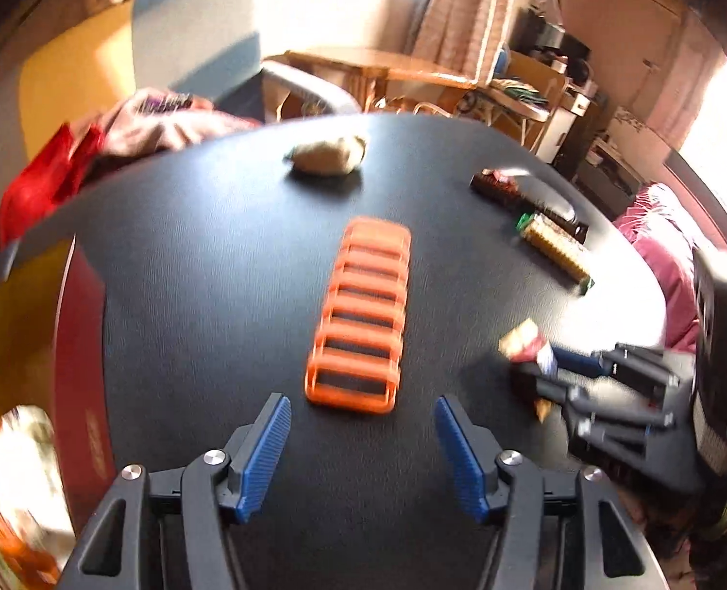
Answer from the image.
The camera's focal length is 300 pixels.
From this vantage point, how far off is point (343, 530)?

~0.114 m

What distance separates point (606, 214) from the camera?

~1.685 m

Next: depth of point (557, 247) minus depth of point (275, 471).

~0.130 m

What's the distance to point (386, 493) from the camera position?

~0.129 m

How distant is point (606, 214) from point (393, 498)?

~2.550 m

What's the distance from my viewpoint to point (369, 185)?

~0.288 m

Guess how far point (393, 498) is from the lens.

~0.128 m

